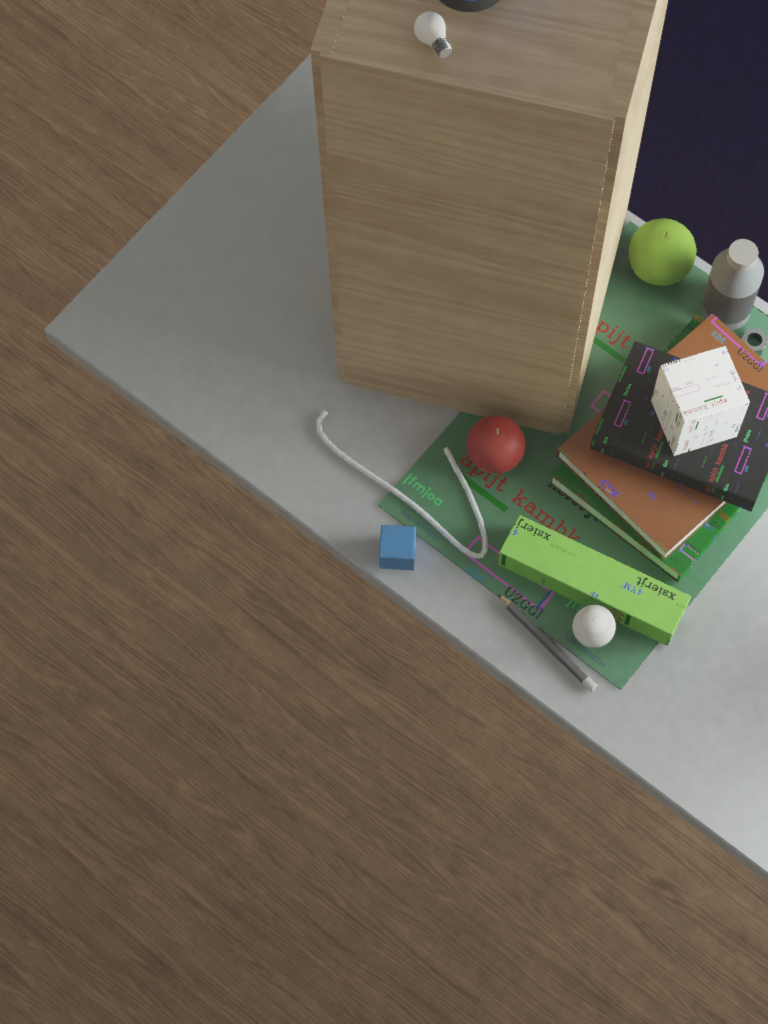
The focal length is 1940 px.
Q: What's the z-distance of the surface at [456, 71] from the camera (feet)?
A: Around 5.0 feet.
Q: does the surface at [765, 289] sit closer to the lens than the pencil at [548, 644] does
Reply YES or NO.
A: NO
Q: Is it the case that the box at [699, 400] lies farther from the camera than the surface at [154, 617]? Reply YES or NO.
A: NO
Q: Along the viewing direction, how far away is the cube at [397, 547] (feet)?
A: Its depth is about 6.4 feet.
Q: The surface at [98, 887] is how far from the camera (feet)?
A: Looks like 9.3 feet.
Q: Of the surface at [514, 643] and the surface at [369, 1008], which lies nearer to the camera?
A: The surface at [514, 643] is closer to the camera.
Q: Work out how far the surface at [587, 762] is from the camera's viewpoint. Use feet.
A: That's 9.4 feet.
